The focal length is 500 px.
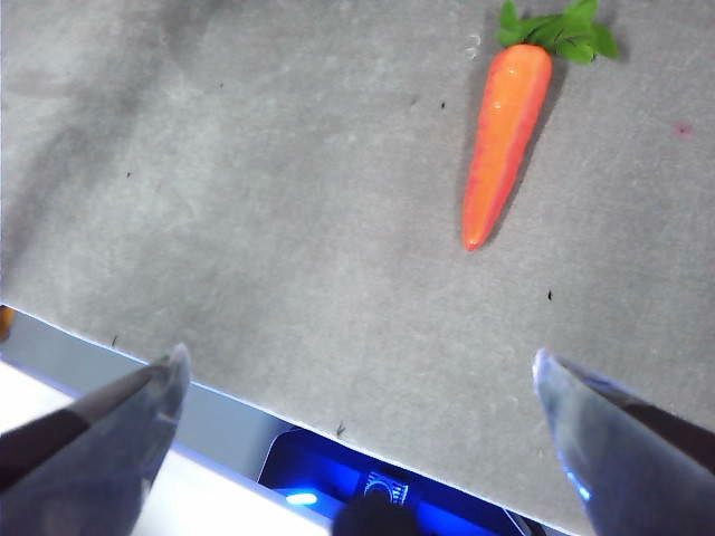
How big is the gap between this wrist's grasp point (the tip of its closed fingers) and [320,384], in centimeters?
22.9

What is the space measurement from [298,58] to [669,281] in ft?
1.11

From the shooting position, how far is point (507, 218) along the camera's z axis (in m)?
0.34

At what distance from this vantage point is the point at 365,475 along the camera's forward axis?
0.91 meters

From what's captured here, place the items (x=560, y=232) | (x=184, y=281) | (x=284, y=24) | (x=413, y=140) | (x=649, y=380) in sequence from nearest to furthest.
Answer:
(x=649, y=380) → (x=560, y=232) → (x=413, y=140) → (x=184, y=281) → (x=284, y=24)

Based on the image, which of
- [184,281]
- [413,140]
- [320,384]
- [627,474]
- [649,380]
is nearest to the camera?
[627,474]

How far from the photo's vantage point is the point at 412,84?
396 mm

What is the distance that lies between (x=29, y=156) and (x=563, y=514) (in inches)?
23.20

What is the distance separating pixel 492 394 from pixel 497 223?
4.44 inches

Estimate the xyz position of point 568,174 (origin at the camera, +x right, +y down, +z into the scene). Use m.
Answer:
(0.133, -0.061, 0.334)

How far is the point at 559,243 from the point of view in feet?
1.06

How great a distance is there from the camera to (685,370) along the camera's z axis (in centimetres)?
28.0

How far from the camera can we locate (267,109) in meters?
0.44

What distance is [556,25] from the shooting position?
0.33 metres

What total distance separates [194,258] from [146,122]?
0.16 m

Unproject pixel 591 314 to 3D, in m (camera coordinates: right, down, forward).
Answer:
(0.136, 0.029, 0.305)

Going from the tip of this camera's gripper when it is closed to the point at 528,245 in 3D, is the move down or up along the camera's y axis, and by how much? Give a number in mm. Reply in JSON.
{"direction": "up", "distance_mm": 40}

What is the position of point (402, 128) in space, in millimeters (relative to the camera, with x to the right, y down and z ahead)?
(28, -106, 388)

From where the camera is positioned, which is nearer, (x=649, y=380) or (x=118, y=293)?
(x=649, y=380)

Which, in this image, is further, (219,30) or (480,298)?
(219,30)

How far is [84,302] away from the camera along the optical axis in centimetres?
44.9

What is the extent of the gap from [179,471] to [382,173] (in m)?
0.27

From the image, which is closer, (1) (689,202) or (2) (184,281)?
(1) (689,202)

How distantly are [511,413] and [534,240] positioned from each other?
0.365 feet

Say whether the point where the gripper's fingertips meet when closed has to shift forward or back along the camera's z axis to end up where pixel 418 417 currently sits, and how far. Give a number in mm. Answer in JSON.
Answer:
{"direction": "forward", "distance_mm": 190}

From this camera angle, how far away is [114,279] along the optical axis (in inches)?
17.51

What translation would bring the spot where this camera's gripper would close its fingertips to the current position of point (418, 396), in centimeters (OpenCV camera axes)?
(3.4, 5.9, 19.4)
